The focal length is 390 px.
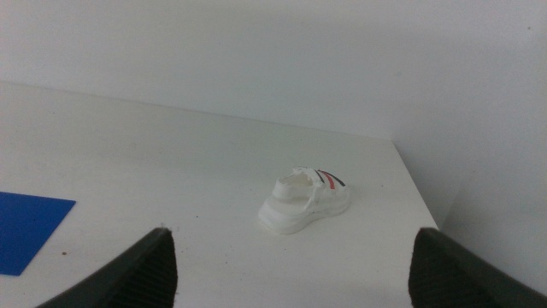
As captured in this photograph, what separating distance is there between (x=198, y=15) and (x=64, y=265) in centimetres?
39.6

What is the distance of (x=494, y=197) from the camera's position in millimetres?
616

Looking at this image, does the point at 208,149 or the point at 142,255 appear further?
the point at 208,149

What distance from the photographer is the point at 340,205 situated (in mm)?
442

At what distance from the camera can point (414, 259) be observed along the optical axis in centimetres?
11.7

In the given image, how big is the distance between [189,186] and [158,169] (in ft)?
0.168

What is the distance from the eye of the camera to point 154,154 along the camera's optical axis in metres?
0.491

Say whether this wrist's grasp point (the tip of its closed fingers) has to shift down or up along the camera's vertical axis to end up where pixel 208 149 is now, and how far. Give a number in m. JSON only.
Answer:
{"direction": "up", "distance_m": 0.041}

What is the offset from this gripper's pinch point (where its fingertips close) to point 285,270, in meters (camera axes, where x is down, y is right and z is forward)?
(0.070, 0.008, 0.226)

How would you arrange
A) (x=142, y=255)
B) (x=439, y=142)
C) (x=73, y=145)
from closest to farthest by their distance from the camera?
(x=142, y=255) → (x=73, y=145) → (x=439, y=142)

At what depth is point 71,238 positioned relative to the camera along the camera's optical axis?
1.118 feet

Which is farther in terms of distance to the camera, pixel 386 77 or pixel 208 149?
pixel 386 77

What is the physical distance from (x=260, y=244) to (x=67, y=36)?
1.487 ft

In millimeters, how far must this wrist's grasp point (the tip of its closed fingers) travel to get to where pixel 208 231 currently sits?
269

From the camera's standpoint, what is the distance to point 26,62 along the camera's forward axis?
608mm

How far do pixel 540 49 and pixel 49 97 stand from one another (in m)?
0.728

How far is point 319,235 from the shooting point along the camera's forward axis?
0.396 meters

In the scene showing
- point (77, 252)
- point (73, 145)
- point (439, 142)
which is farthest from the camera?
point (439, 142)

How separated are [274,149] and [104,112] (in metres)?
0.260

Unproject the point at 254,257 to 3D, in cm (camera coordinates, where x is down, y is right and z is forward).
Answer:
(9.3, -1.2, 35.3)

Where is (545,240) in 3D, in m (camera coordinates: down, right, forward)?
(0.110, 0.361, 0.501)

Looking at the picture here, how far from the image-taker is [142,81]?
0.620 m

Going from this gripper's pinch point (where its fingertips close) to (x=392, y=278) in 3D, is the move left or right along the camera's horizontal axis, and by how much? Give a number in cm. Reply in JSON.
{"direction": "right", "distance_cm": 10.8}

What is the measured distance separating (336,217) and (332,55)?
0.279 m

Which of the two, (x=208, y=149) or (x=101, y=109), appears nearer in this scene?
(x=208, y=149)

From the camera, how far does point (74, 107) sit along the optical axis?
0.578m

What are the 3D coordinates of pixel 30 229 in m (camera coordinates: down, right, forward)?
(0.065, -0.210, 0.343)
